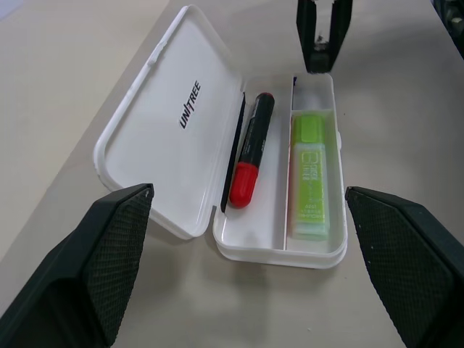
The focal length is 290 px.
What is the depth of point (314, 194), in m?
0.206
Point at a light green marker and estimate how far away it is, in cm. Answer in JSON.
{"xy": [309, 175], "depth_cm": 21.5}
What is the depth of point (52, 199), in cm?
28.6
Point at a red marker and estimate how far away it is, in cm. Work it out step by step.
Pixel: (250, 155)
Endpoints: (242, 147), (262, 153)
Size in the image = √((262 - 242)² + (153 - 147)²) = 21 px
Real size ≈ 1.7 cm
Depth = focal length · real size / size in the image = 290 · 1.7 / 21 = 23.5 cm
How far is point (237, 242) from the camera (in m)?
0.197
